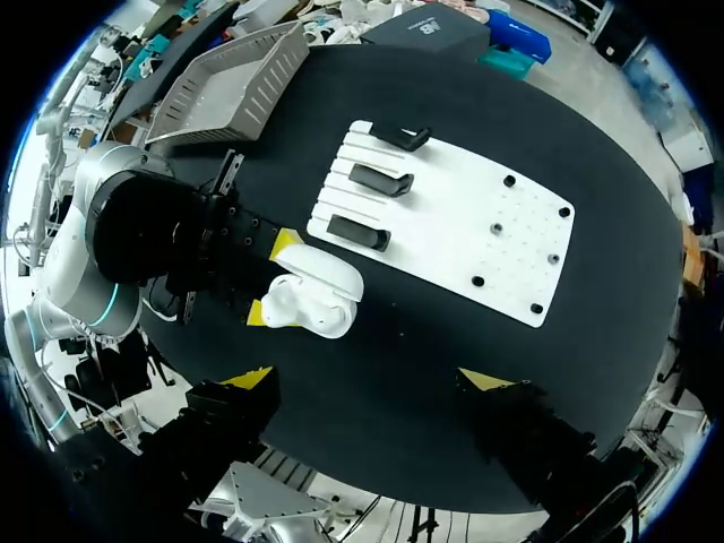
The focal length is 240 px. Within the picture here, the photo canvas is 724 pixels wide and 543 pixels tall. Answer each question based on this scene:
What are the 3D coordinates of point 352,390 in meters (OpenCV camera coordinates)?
(-0.018, 0.135, 0.281)

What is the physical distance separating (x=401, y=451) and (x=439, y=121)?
1.451 feet

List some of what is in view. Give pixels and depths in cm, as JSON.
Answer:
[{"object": "earbud case", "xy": [318, 296], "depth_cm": 12.2}]

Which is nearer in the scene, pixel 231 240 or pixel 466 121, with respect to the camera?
pixel 231 240

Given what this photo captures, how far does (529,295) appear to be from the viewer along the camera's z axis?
0.22 meters

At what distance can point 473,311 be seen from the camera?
0.24 m

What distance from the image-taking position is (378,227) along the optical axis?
254mm

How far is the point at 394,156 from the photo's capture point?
0.800ft

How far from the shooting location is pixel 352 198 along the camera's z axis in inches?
10.14

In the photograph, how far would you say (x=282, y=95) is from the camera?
0.921 feet

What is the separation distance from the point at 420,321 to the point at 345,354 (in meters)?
0.10

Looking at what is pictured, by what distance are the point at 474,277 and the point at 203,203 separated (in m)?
0.25

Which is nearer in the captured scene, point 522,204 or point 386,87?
point 522,204

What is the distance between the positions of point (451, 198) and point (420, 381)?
8.35 inches

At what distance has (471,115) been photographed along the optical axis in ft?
0.74

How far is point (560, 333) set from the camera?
0.22m

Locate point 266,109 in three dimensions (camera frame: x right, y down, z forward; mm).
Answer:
(-155, -270, 270)

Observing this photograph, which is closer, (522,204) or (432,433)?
(522,204)
